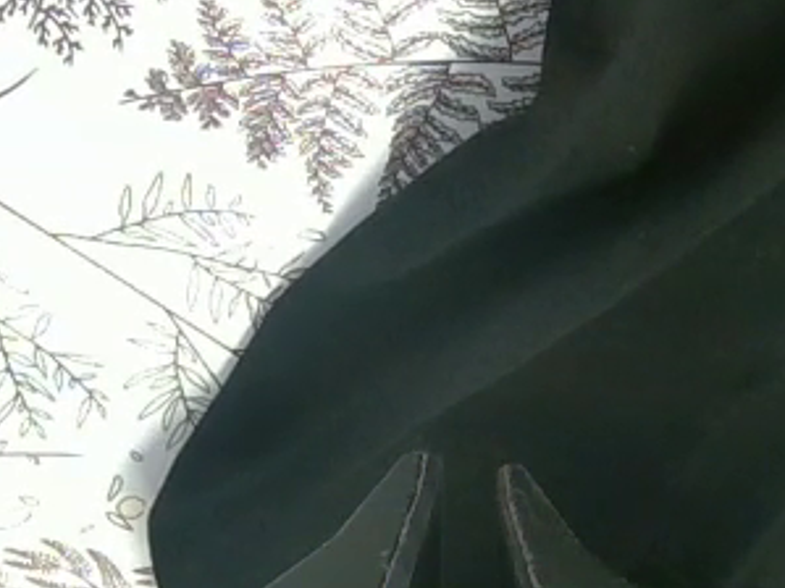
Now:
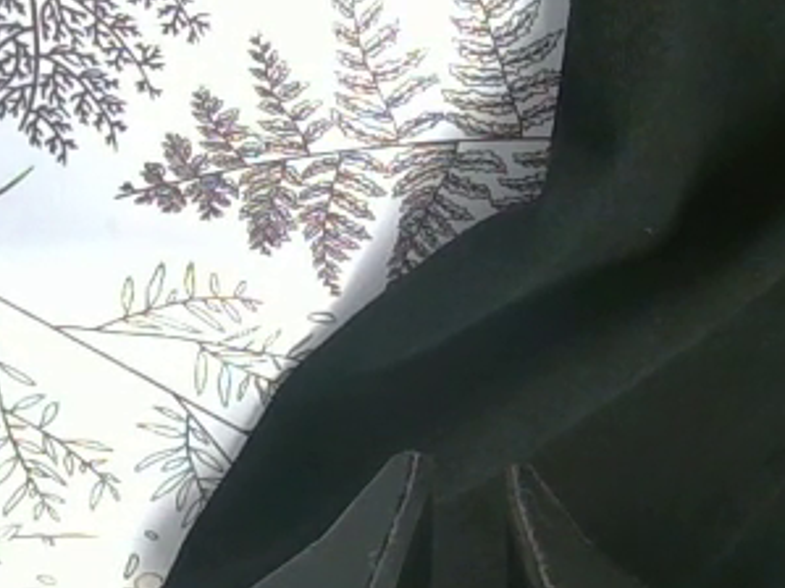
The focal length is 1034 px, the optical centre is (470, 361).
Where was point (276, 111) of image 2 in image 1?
[279, 23]
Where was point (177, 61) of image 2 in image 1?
out of view
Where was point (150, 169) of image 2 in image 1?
[154, 75]
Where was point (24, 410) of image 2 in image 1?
[17, 321]
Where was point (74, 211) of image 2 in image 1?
[77, 114]
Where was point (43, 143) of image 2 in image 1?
[50, 43]
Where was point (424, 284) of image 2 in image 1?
[413, 205]
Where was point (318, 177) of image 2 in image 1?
[316, 91]
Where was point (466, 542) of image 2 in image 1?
[443, 470]
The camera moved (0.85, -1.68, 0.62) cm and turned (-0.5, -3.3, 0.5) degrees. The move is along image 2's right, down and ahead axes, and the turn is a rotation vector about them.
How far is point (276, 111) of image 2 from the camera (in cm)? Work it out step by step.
Match in image 1: (279, 23)
Lens distortion: small
Corrected for the turn = (279, 23) rotated by (0.5, 3.3, -0.5) degrees = (337, 17)
Disparity in y = 17 − 111 = -94 px
Pixels from centre = 17 − 361 = -344 px
Depth = (focal length × move down − pixels from centre × move ahead) ÷ disparity = (1034 × (-1.68) − (-344) × 0.62) ÷ (-94) = (-1737.12 − (-213.28)) ÷ (-94) = -1523.84 ÷ (-94) = 16.2 cm
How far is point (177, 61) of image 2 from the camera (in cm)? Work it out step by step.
Match in image 1: out of view, so can't triangulate
Depth by eye ≈ 15.1 cm
